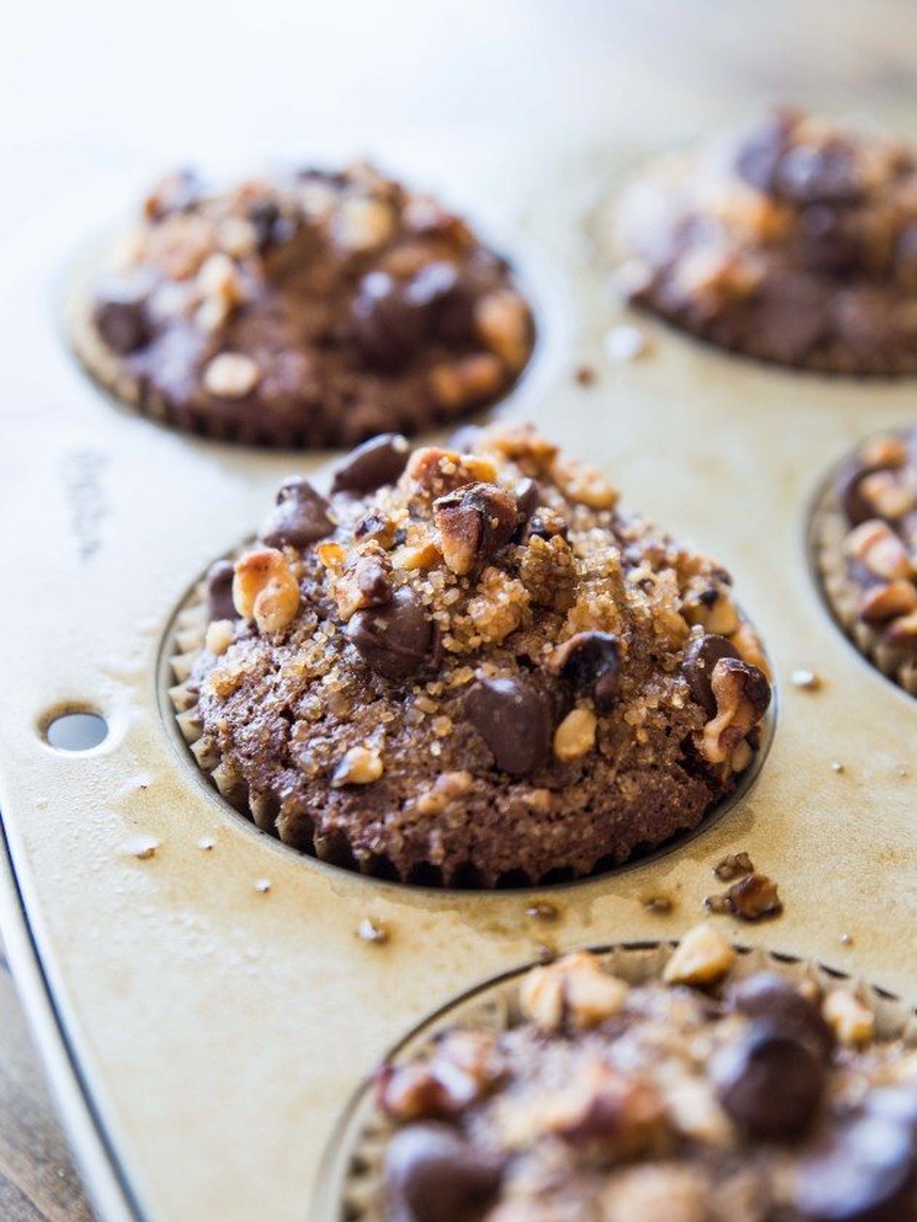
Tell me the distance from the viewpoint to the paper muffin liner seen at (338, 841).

By my estimate, the paper muffin liner seen at (338, 841) is 24.1 cm from the camera.

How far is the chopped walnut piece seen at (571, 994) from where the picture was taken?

The distance between the lens and the chopped walnut piece seen at (571, 994) is 22.0 cm.

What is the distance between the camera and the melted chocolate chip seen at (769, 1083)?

The camera depth at the melted chocolate chip seen at (769, 1083) is 20.4 cm.

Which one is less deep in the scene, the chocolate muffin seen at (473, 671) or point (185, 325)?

Of point (185, 325) and the chocolate muffin seen at (473, 671), the one nearer the lens is the chocolate muffin seen at (473, 671).

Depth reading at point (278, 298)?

Along the camera's viewing axis, point (278, 298) is 31.1 cm out.

